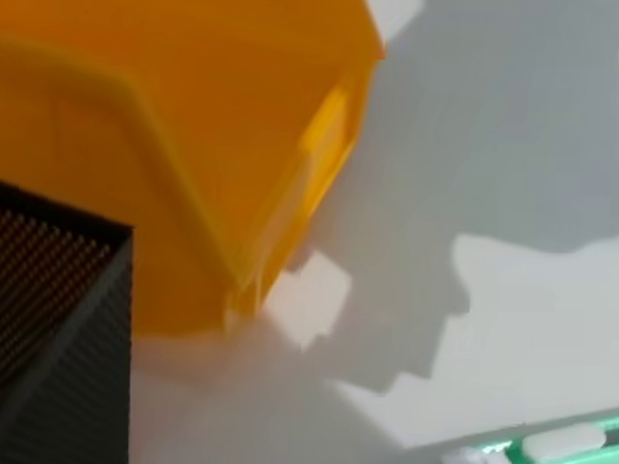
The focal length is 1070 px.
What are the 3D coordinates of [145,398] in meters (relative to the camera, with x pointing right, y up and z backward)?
(-0.053, -0.054, -0.341)

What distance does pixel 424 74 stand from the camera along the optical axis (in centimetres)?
49.4

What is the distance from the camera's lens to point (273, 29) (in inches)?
15.54

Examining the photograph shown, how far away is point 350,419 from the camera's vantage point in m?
0.34

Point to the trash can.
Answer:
[60, 46]

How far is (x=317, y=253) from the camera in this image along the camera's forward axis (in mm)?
399

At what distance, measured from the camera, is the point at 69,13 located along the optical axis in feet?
1.35

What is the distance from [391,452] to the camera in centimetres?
33.8

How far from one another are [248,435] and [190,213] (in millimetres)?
85

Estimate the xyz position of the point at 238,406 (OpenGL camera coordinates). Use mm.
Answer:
(-23, -57, -343)

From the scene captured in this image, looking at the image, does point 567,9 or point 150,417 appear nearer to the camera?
point 150,417

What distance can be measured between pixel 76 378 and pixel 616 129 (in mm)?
315

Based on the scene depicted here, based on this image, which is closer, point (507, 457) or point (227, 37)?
point (507, 457)

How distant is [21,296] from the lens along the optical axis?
27.2 cm

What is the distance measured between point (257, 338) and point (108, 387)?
0.11 meters

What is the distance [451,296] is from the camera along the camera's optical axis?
0.39 metres

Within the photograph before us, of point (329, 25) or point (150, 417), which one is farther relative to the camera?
point (329, 25)
